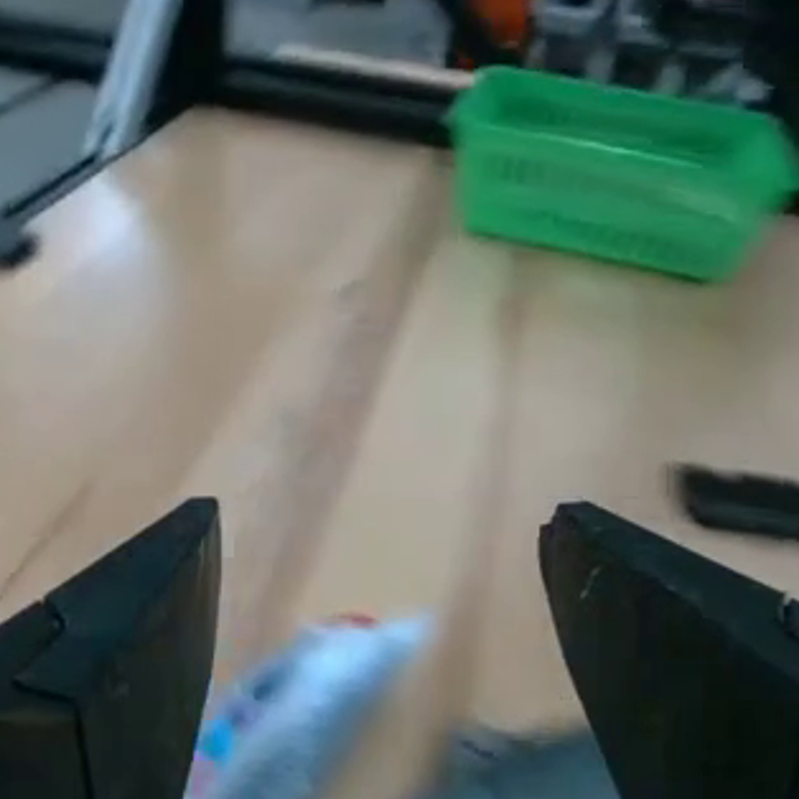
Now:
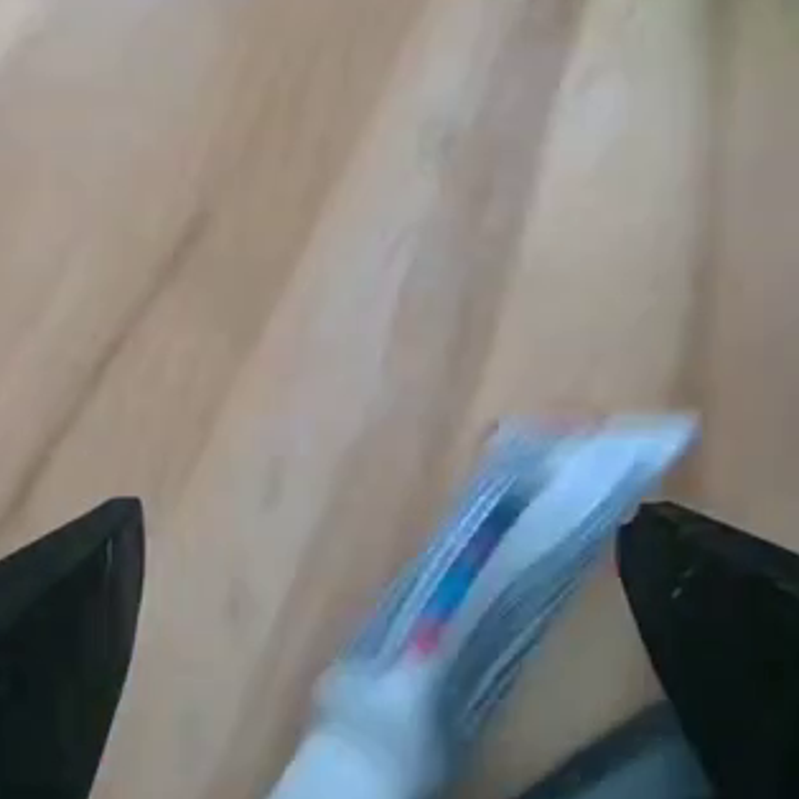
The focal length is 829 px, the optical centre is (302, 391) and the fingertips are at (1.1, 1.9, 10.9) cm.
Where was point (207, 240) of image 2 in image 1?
[87, 505]
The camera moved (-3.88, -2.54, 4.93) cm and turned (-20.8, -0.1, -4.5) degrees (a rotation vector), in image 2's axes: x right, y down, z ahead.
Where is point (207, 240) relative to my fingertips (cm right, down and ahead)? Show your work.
In image 1: (87, 505)
Lens distortion: small
Corrected for the turn = (87, 505) rotated by (20.8, 0.1, 4.5) degrees = (88, 183)
Parallax in x = 88 - 207 = -119 px
Pixels from centre = 88 - 302 = -214 px
Depth = (focal length * move right - pixels from centre * move ahead) / parallax = (829 * (-3.88) - (-214) * 4.93) / (-119) = (-3216.52 - (-1055.02)) / (-119) = -2161.5 / (-119) = 18.2 cm
Right of the camera = (x - centre x) * depth / focal length = (207 - 302) * 18.2 / 829 = -2.1 cm
Down from the camera = (y - centre y) * depth / focal length = (240 - 391) * 18.2 / 829 = -3.3 cm
Offset = (right, down, depth) - fingertips = (-2.1, -3.3, 18.2) - (1.1, 1.9, 10.9) = (-3.2, -5.2, 7.3) cm
Would closing now pinch that exact spot? no
